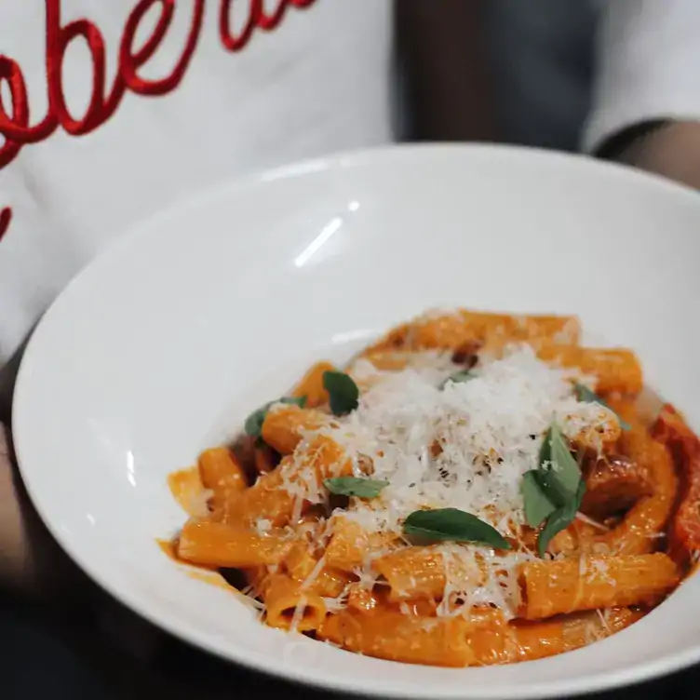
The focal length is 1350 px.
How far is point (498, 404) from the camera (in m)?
0.408
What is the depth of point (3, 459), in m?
0.392
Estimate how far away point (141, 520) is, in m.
0.386
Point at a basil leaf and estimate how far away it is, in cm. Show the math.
Position in the image: (452, 528)
Opposite edges: (405, 520), (506, 540)
Size in pixels = √((506 - 405)² + (540 - 520)²) = 103 px
Actual size ≈ 2.9 cm
Distance = focal length × actual size / size in pixels = 1350 × 2.9 / 103 = 38.0 cm
